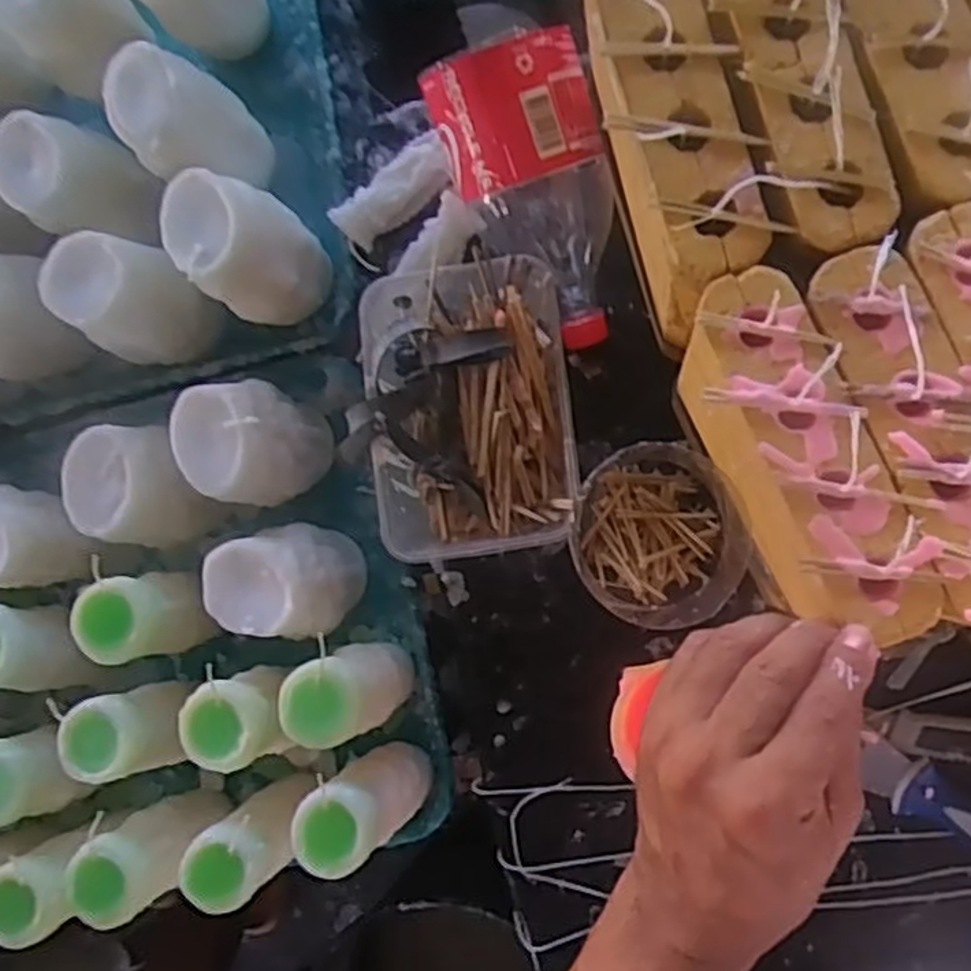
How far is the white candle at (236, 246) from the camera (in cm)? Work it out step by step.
Endpoints: (167, 184), (319, 308)
True size: about 13.0 cm
Size in the image = sqrt((319 - 167)^2 + (308 - 184)^2) = 196 px
Focal length: about 860 px
Distance from the camera = focal length * true size / size in the image = 860 * 13.0 / 196 = 57.0 cm
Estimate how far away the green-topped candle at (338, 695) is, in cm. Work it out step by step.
Endpoints: (279, 723), (412, 660)
True size: about 9.7 cm
Size in the image = sqrt((412 - 279)^2 + (723 - 660)^2) = 147 px
Distance from the camera = focal length * true size / size in the image = 860 * 9.7 / 147 = 56.7 cm
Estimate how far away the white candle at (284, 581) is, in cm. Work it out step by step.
Endpoints: (201, 581), (366, 581)
True size: about 11.1 cm
Size in the image = 366 - 201 = 165 px
Distance from the camera = focal length * true size / size in the image = 860 * 11.1 / 165 = 57.9 cm
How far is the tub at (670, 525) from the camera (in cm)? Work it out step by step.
Endpoints: (659, 441), (659, 632)
True size: about 11.0 cm
Size in the image = 632 - 441 = 191 px
Distance from the camera = focal length * true size / size in the image = 860 * 11.0 / 191 = 49.5 cm
